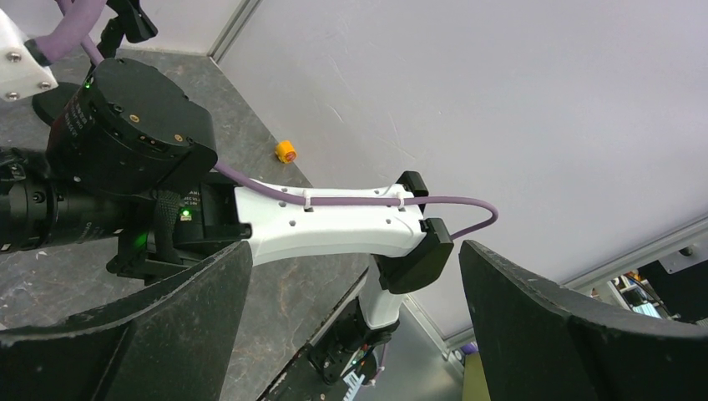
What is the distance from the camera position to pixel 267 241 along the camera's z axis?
0.920 feet

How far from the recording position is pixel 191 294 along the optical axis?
9.4 cm

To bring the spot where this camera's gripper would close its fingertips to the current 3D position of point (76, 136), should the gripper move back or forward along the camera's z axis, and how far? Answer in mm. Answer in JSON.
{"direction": "forward", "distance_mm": 25}

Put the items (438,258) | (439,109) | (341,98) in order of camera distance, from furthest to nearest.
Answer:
(341,98)
(439,109)
(438,258)

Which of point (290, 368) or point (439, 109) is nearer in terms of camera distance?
point (290, 368)

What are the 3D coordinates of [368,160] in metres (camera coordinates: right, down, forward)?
(0.023, -0.105, 0.928)

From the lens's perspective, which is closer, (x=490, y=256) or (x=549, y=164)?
(x=490, y=256)

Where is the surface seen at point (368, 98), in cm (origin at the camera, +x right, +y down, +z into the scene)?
(2.2, -25.1, 88.3)

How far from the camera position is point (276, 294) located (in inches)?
26.48

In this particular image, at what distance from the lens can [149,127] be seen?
17.6 centimetres

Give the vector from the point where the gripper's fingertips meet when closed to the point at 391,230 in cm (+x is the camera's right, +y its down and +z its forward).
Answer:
(3.2, 0.9, 19.2)

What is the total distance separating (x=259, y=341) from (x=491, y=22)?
757mm

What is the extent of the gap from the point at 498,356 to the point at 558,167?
775 millimetres

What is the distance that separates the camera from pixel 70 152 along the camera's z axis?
0.18 meters

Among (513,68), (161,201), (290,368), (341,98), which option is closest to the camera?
(161,201)

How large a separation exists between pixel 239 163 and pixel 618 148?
79.5cm

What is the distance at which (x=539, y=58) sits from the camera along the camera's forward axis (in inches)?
28.61

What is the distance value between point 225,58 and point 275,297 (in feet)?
2.31

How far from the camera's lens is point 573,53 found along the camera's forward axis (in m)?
0.70

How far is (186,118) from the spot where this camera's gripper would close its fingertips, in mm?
126

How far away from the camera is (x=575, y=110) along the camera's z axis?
2.391 ft

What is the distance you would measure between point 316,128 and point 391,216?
66.2cm

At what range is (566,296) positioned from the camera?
0.09 m

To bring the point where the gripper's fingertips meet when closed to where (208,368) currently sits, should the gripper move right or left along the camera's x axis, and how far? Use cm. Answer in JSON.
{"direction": "left", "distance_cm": 4.2}

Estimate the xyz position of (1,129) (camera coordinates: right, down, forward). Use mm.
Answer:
(-496, -101, 496)

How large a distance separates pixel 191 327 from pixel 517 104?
2.649 feet
